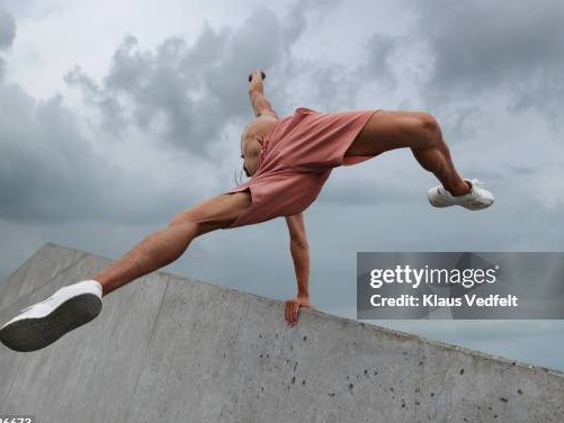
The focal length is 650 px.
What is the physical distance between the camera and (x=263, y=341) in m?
3.47

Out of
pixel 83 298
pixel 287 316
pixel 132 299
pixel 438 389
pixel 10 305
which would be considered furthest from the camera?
pixel 10 305

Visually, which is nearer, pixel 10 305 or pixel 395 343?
pixel 395 343

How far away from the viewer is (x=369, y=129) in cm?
270

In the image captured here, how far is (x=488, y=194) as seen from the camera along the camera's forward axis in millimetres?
3377

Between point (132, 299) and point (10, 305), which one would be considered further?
point (10, 305)

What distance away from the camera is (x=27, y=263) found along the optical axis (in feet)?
23.1

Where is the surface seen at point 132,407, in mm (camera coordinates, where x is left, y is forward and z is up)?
(905, 3968, -1188)

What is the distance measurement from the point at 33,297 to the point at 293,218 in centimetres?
358

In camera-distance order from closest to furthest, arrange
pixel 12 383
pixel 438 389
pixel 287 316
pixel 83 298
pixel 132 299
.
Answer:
pixel 83 298 → pixel 438 389 → pixel 287 316 → pixel 132 299 → pixel 12 383

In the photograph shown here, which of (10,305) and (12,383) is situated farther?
(10,305)

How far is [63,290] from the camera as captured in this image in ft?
7.51

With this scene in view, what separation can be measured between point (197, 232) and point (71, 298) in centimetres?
55

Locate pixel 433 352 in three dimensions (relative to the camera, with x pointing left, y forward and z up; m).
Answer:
(-0.64, 2.73, -0.59)

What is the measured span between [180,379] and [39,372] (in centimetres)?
192

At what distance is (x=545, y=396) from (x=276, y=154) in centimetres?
144

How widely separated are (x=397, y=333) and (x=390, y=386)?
23 cm

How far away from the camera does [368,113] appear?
2728mm

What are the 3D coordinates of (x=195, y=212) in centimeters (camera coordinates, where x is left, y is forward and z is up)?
(34, 259, 0)

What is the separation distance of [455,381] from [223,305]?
1579mm

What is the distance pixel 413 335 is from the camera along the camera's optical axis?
9.35 ft

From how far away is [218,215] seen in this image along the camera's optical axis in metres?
2.60

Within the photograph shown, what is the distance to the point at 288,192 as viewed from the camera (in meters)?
2.76
